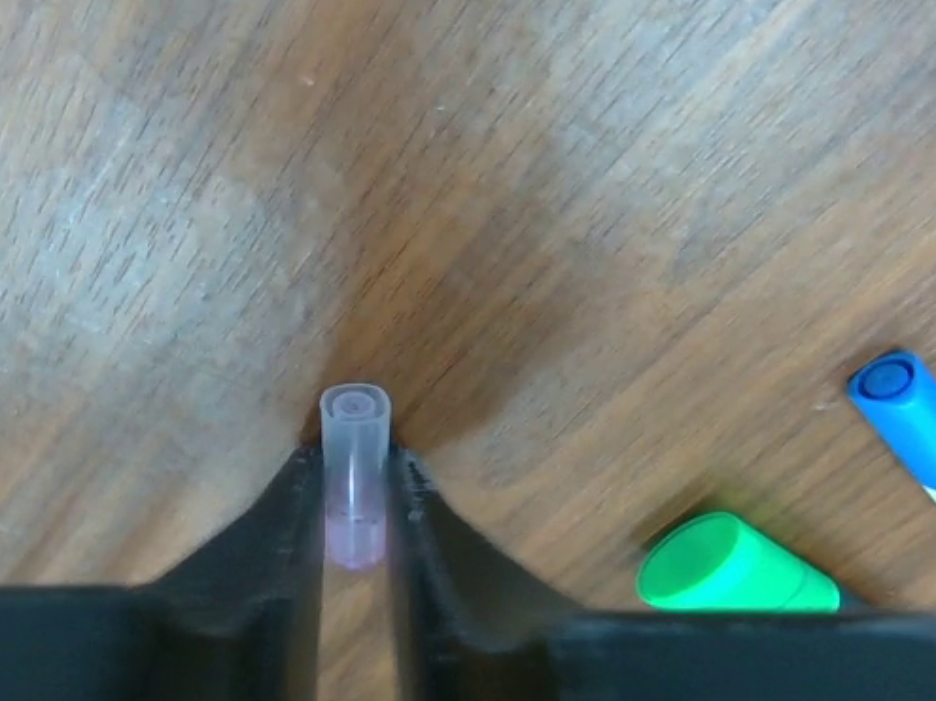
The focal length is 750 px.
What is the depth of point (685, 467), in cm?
14.9
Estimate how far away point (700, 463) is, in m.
0.149
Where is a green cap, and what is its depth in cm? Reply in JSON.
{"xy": [715, 564], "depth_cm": 14.4}
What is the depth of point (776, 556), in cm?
14.7
